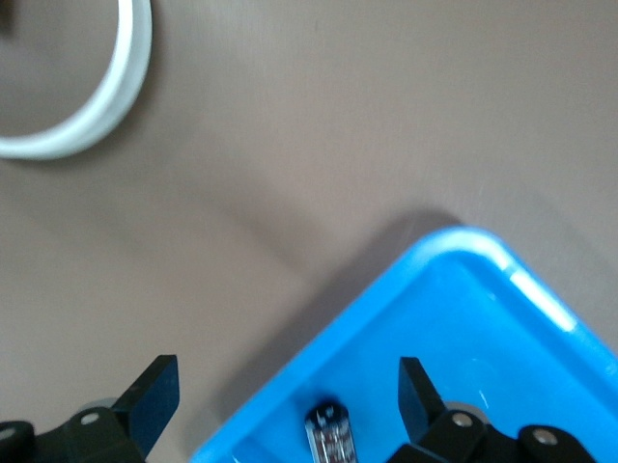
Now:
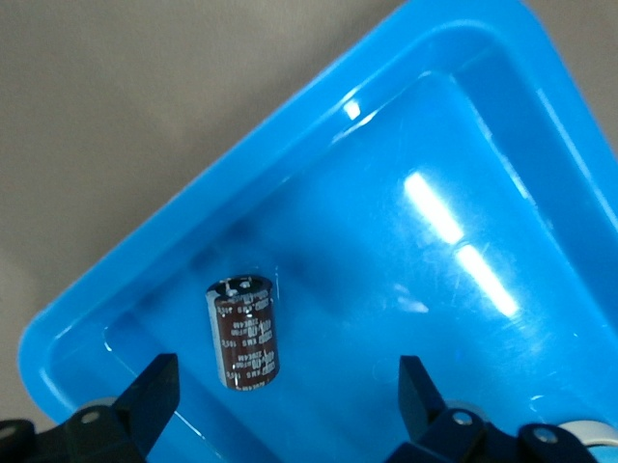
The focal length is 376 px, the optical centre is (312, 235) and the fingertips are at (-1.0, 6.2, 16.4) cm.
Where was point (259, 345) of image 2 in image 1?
[346, 459]
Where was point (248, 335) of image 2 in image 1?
[338, 453]
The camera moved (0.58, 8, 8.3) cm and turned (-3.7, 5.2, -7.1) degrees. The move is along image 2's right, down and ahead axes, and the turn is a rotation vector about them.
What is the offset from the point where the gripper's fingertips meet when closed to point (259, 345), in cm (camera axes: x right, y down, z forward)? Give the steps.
Match in image 1: (346, 459)
Lens distortion: small
Without the rotation = (346, 459) rotated by (3.7, -5.2, 7.1) degrees = (286, 427)
Disparity in y = 427 − 345 = 82 px
Pixels from centre = 427 − 235 = 192 px
Depth = (focal length × move down − pixels from centre × move ahead) / disparity = (376 × 8 − 192 × 8.3) / 82 = (3008 − 1593.6) / 82 = 1414.4 / 82 = 17.2 cm
Right of the camera = (x − centre x) × depth / focal length = (259 − 312) × 17.2 / 376 = -2.4 cm
Down from the camera = (y − centre y) × depth / focal length = (345 − 235) × 17.2 / 376 = 5.0 cm
Offset = (right, down, depth) − fingertips = (-2.4, 5.0, 17.2) − (-1.0, 6.2, 16.4) = (-1.4, -1.2, 0.8) cm
Would closing now pinch that exact spot? maybe
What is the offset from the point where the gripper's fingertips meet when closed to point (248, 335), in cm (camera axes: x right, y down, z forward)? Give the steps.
Match in image 1: (338, 453)
Lens distortion: small
Without the rotation = (338, 453) rotated by (3.7, -5.2, 7.1) degrees = (279, 421)
Disparity in y = 421 − 335 = 86 px
Pixels from centre = 421 − 235 = 186 px
Depth = (focal length × move down − pixels from centre × move ahead) / disparity = (376 × 8 − 186 × 8.3) / 86 = (3008 − 1543.8) / 86 = 1464.2 / 86 = 17.0 cm
Right of the camera = (x − centre x) × depth / focal length = (248 − 312) × 17.0 / 376 = -2.9 cm
Down from the camera = (y − centre y) × depth / focal length = (335 − 235) × 17.0 / 376 = 4.5 cm
Offset = (right, down, depth) − fingertips = (-2.9, 4.5, 17.0) − (-1.0, 6.2, 16.4) = (-1.9, -1.7, 0.6) cm
Would closing now pinch that exact spot? maybe
